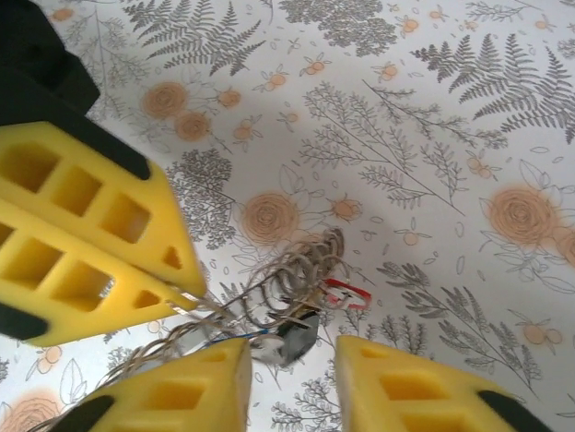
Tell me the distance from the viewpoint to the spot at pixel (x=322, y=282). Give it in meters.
roughly 0.230 meters
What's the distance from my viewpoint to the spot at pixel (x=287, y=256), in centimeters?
roughly 24.3 centimeters
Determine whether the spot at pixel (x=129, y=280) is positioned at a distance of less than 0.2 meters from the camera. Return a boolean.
true
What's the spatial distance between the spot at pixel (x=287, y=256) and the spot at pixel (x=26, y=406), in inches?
roughly 7.3 inches
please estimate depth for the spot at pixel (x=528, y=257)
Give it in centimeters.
roughly 23.1 centimeters
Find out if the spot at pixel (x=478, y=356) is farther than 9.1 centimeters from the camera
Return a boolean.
true
